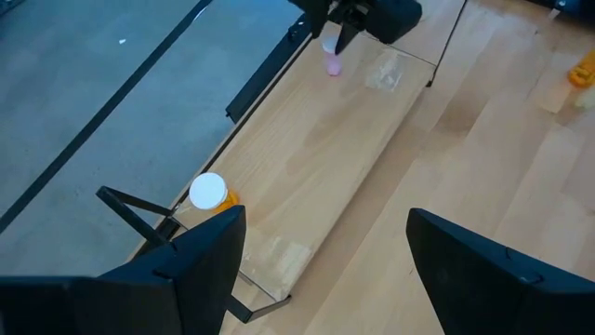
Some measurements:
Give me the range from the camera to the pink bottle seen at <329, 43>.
437 millimetres
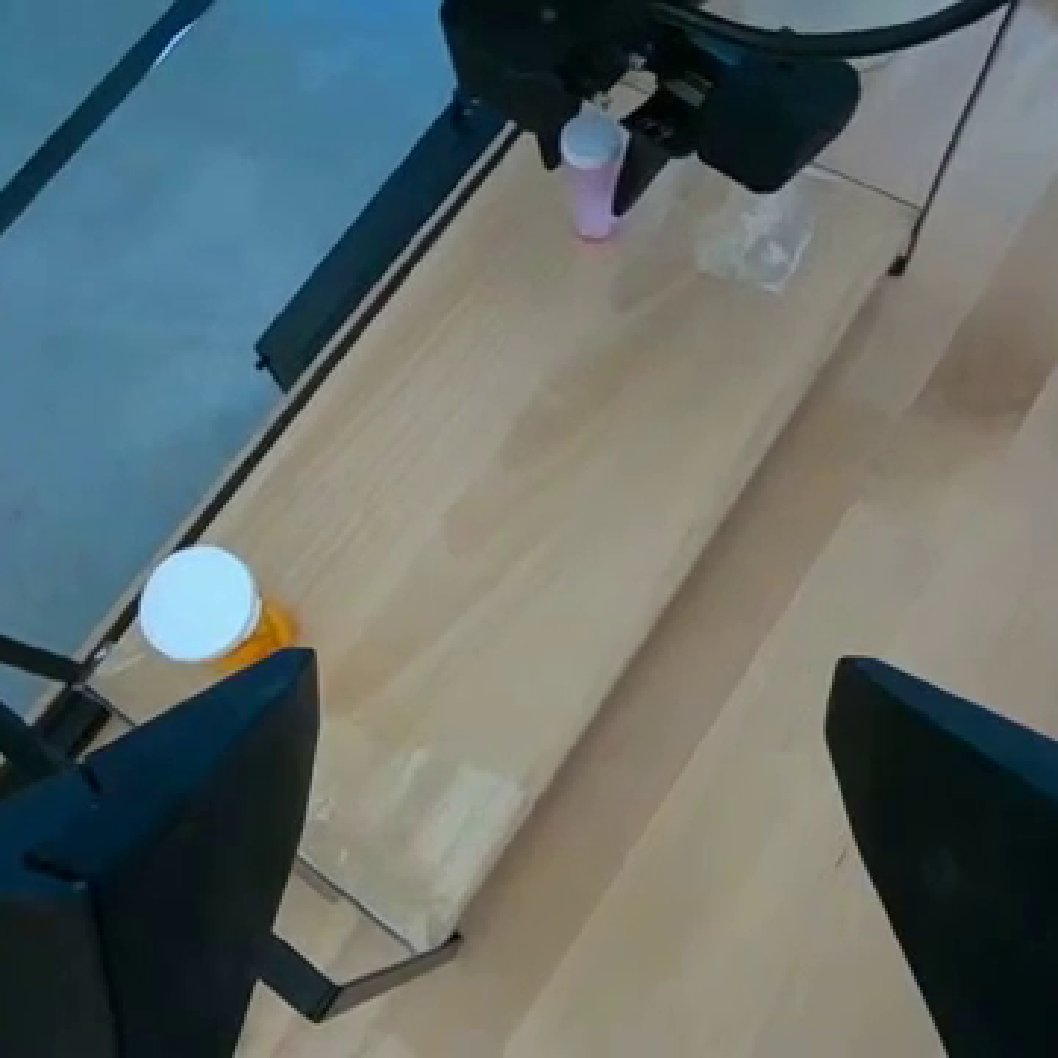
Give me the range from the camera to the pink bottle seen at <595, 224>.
458 millimetres
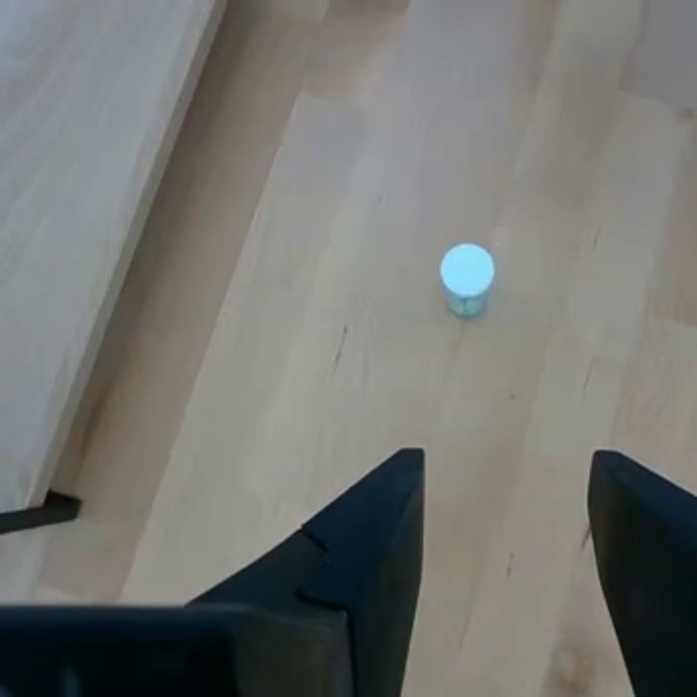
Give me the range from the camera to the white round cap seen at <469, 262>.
324 millimetres
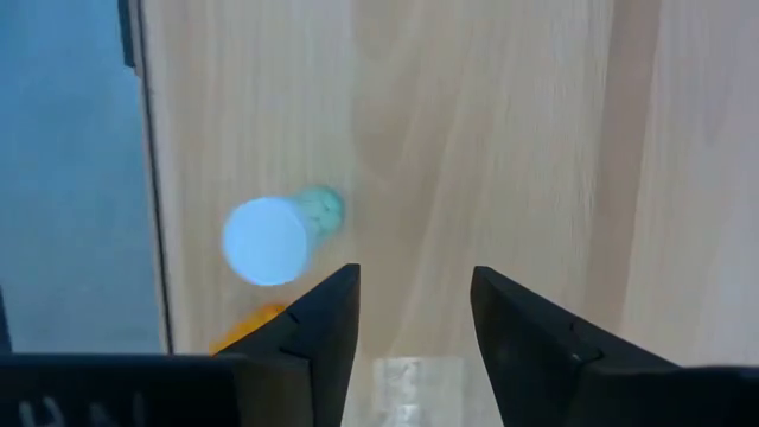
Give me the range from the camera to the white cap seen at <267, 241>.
117 millimetres
